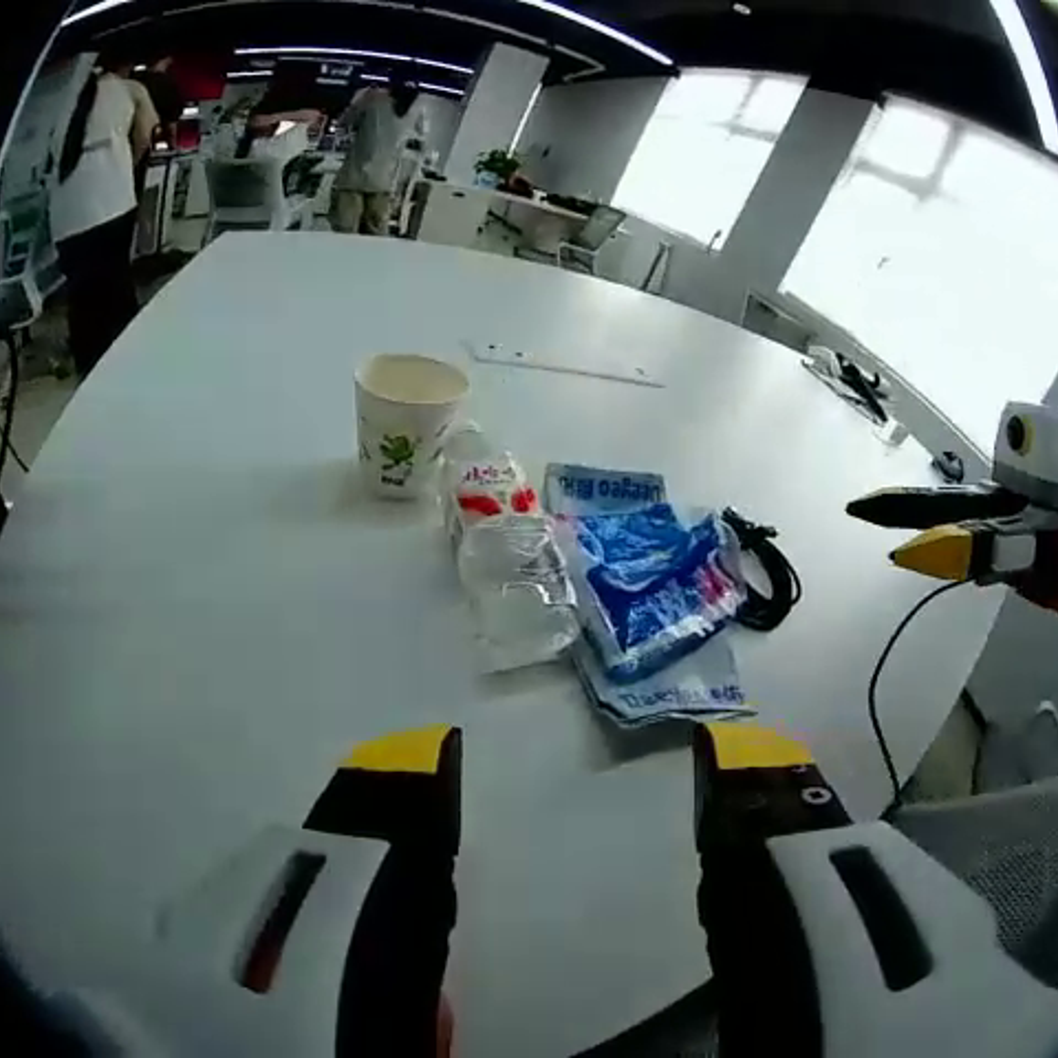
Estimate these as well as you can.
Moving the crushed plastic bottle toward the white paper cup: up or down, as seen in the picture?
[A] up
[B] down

[A] up

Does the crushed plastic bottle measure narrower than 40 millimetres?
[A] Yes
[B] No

[B] No

